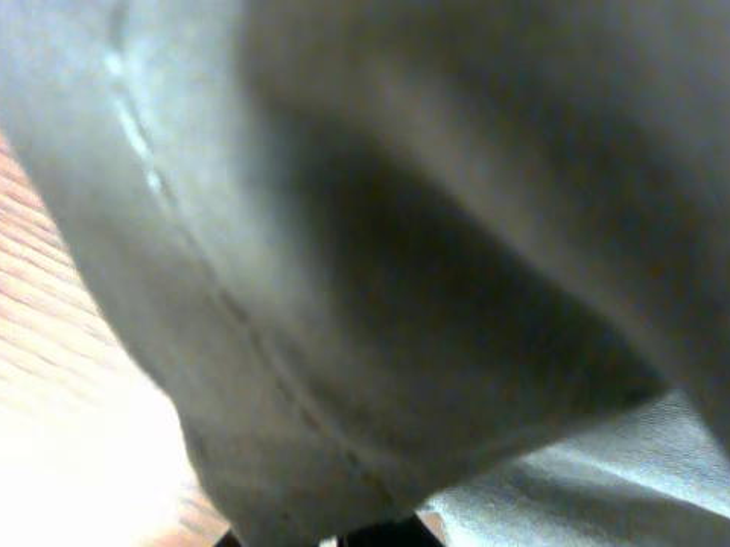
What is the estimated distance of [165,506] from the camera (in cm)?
11.7

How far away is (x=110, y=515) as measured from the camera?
12.2 cm

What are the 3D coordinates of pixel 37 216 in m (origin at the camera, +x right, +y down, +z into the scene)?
(-0.052, -0.009, 0.075)

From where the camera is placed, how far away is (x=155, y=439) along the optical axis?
103 millimetres

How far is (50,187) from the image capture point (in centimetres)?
7.1

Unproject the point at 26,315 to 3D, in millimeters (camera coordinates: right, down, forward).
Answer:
(-63, 8, 86)

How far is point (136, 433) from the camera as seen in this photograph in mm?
102

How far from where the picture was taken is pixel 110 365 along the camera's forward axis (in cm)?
9.2

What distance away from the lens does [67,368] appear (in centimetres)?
9.3

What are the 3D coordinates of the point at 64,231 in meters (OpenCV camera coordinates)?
(-0.048, -0.007, 0.075)

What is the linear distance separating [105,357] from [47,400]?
0.022 m

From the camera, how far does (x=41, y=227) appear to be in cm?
7.6

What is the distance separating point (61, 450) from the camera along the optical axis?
0.108m
